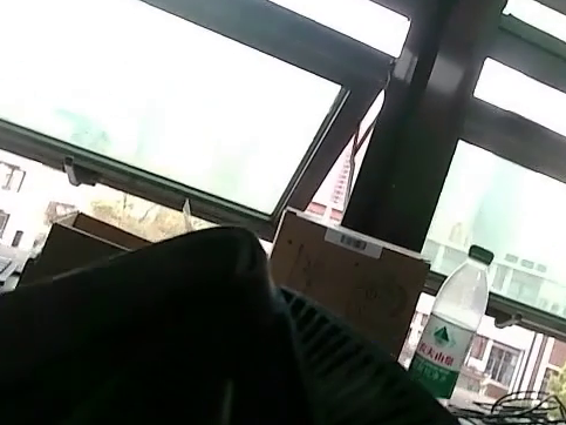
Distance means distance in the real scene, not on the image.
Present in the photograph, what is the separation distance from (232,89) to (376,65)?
0.266m

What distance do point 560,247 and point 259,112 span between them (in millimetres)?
726

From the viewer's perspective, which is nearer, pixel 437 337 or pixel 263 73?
pixel 437 337

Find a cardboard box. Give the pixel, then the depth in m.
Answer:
(349, 283), 0.662 m

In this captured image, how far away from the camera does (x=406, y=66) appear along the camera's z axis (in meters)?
0.804

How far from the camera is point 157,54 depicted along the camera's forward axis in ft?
3.026

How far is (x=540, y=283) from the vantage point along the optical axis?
122.7 centimetres

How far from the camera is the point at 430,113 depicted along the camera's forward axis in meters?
0.801

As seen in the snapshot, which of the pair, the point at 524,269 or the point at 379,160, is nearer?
the point at 379,160

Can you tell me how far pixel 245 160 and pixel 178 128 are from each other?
0.144 metres

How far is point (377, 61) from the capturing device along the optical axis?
0.854 m

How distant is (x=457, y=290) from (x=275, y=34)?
0.464 m

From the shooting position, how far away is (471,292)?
702 millimetres

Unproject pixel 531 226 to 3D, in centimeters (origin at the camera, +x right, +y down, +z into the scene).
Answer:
(52.6, 2.8, 112.5)

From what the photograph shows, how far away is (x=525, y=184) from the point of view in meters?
1.057

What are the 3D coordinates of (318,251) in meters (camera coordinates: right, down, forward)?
(0.044, 0.049, 0.665)

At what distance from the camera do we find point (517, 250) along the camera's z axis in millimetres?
1164

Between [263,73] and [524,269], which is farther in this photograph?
[524,269]

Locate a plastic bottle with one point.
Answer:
(449, 323)
